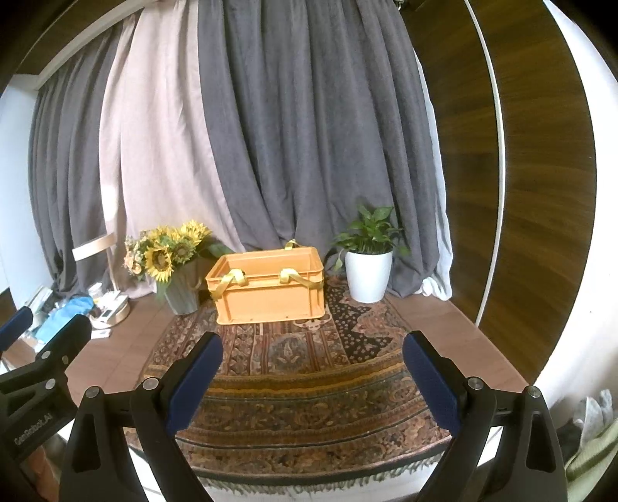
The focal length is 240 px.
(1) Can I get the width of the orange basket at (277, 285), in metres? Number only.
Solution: 0.288
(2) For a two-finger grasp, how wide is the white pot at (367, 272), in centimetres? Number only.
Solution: 12.0
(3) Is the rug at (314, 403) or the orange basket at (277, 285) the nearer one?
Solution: rug
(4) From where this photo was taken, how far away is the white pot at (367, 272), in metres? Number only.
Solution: 0.636
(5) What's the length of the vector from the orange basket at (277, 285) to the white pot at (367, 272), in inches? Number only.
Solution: 9.6
